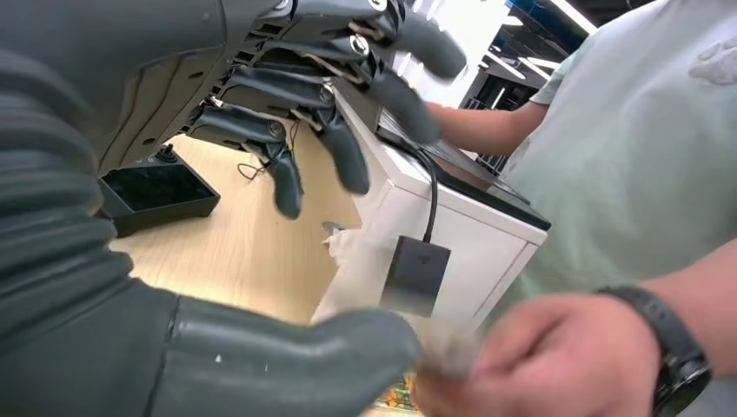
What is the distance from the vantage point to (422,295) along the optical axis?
37.3cm

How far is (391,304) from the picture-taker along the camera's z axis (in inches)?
14.37

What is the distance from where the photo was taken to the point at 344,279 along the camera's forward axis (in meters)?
0.42

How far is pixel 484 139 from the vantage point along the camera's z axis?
30.39 inches
